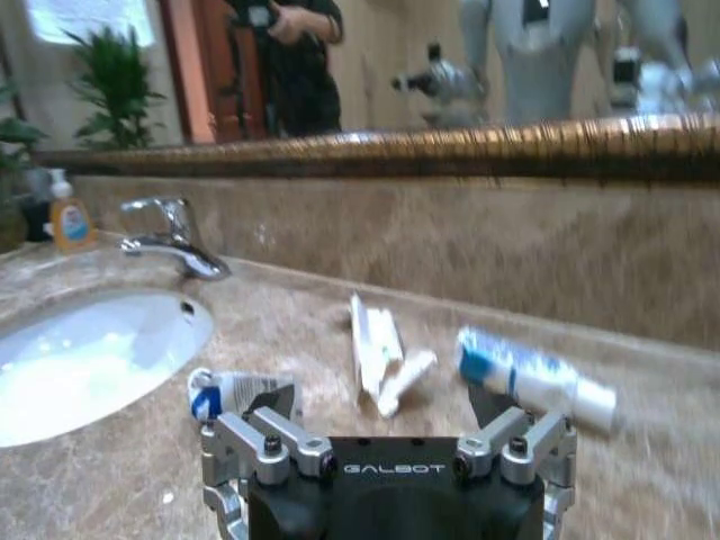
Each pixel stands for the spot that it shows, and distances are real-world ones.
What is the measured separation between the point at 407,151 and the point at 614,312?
0.276 metres

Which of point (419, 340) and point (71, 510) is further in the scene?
point (419, 340)

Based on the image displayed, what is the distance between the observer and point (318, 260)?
62.9 centimetres

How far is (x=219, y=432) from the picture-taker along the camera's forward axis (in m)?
0.151

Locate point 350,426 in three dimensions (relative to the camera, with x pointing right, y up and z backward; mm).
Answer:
(-13, -108, -350)

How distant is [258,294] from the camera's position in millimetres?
617

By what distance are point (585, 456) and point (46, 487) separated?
1.548 ft

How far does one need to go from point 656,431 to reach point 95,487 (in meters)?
0.489

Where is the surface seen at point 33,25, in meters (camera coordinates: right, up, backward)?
(-1.136, 0.649, -1.248)

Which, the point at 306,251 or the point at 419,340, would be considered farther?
the point at 306,251

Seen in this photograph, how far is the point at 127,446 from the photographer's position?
36.2 cm

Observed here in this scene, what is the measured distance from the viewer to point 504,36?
3.744 ft

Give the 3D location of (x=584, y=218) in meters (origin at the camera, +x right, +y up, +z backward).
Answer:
(0.241, 0.048, -0.396)

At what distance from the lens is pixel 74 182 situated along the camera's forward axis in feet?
3.402

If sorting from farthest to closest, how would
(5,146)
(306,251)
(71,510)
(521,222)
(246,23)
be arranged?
(246,23) → (5,146) → (306,251) → (521,222) → (71,510)

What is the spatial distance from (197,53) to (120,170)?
1.977m

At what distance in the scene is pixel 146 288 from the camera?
2.346 feet

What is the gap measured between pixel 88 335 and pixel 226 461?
0.608m

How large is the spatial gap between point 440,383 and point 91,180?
3.394 feet

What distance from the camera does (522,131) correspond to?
387 millimetres

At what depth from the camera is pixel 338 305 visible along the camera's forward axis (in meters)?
0.547

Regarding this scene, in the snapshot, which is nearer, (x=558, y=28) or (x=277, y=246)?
(x=277, y=246)

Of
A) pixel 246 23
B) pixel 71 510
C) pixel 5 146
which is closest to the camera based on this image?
pixel 71 510
